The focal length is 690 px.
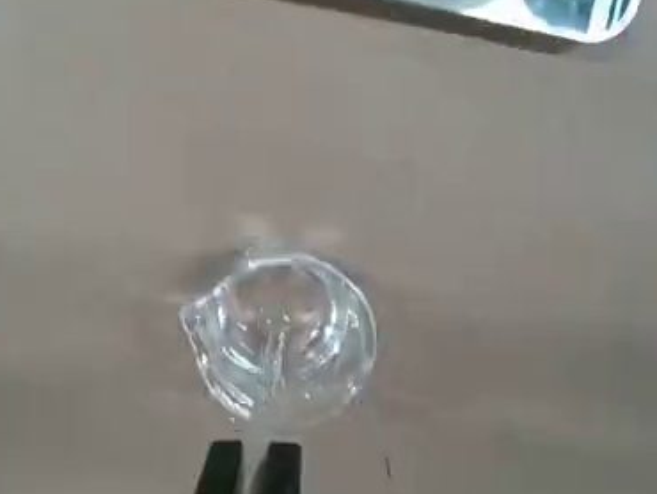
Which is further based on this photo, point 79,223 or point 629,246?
point 629,246

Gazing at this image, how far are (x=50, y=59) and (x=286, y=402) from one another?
0.171 metres

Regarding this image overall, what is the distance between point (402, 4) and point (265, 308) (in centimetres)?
13.9

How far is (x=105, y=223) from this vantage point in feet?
0.928

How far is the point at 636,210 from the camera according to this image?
313 millimetres

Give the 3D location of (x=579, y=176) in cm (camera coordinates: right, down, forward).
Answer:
(11.0, -3.1, 30.8)

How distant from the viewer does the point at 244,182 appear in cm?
28.9

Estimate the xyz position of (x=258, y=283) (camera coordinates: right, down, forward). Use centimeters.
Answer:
(-3.0, 1.6, 29.2)

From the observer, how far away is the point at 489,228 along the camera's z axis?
1.000ft

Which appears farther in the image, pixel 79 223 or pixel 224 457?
pixel 79 223

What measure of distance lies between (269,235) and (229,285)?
0.088 feet

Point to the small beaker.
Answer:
(279, 338)

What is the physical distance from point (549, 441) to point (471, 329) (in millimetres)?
66

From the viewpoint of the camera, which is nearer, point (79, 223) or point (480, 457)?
point (79, 223)

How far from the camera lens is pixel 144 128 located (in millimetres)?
281

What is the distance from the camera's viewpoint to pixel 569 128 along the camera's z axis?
0.305m

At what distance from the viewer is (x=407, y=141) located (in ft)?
0.972

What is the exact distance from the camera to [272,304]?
293 millimetres
